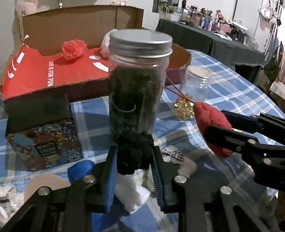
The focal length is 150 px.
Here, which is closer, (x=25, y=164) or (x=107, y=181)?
(x=107, y=181)

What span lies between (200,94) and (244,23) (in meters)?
2.175

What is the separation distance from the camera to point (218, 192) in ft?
0.225

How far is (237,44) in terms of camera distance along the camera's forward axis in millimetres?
1049

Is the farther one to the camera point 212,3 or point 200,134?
point 212,3

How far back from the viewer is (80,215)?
53 millimetres

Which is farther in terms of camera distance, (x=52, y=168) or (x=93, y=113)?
(x=93, y=113)

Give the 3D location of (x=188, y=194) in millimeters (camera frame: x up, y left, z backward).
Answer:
(-39, -23, -67)

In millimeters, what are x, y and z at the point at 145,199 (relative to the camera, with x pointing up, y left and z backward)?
(-76, -4, -124)

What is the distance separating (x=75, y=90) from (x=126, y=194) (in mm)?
163

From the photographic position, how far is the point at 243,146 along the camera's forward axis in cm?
10.7

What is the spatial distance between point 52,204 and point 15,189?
0.110 meters

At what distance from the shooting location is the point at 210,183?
0.521 ft

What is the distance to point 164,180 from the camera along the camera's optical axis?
0.082 metres

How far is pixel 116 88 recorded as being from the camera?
14.0 cm

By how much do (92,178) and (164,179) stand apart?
0.041m

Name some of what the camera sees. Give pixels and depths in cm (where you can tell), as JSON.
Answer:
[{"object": "red pom-pom", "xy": [74, 49], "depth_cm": 31.1}, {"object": "white roll", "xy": [130, 191], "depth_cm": 12.6}, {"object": "red plush", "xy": [211, 123]}, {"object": "patterned dark tin", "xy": [43, 135], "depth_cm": 11.5}, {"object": "black pom-pom", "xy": [133, 156], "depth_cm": 10.8}]

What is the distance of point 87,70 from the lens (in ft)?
1.018
